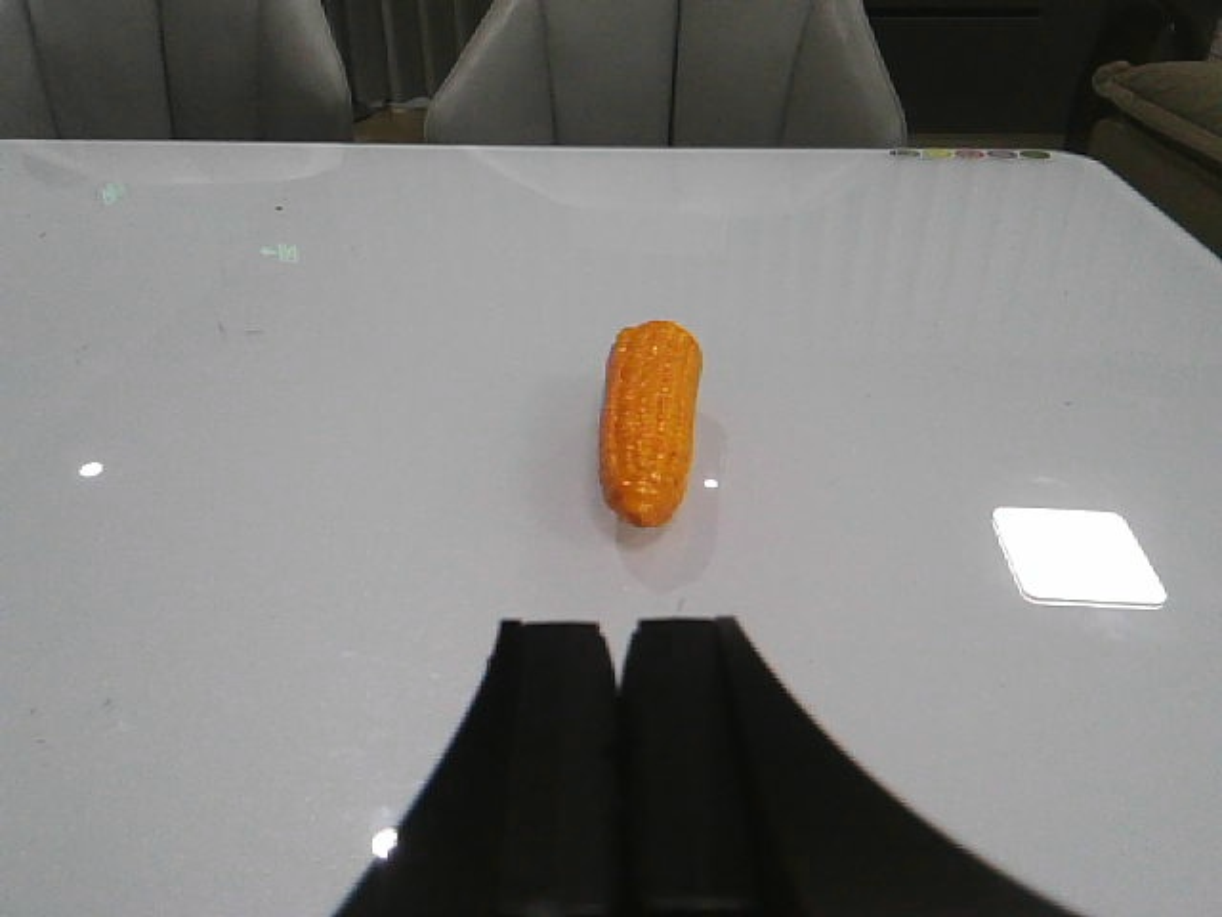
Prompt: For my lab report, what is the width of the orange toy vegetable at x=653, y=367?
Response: 3.9 cm.

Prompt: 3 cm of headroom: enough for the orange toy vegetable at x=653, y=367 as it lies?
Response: No.

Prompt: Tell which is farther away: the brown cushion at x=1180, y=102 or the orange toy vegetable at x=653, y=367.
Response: The brown cushion.

